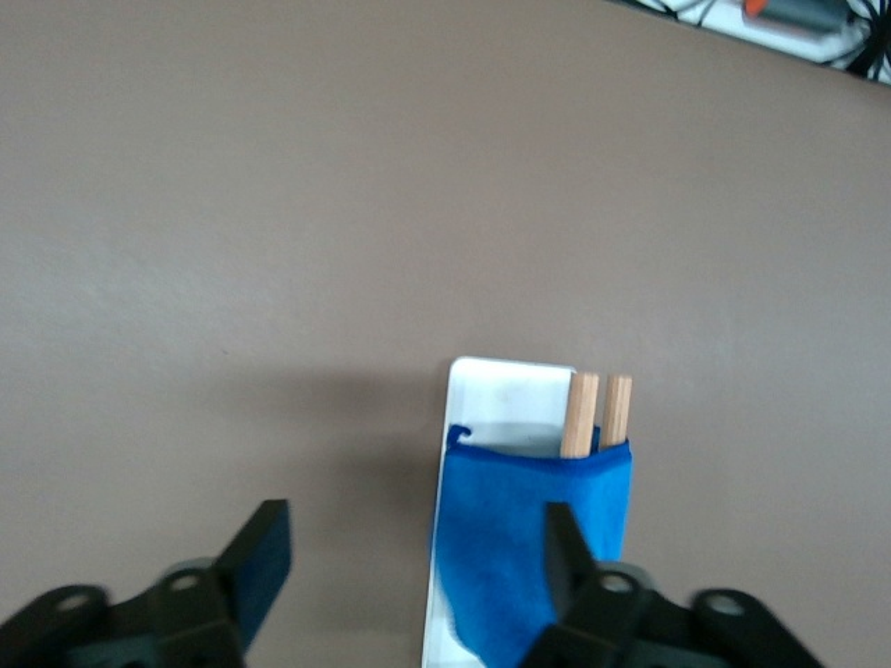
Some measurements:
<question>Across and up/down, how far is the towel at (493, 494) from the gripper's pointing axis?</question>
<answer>Right by 3.7 centimeters / down by 4.7 centimeters</answer>
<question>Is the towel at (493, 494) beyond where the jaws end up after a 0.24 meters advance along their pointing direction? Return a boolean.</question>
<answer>False</answer>
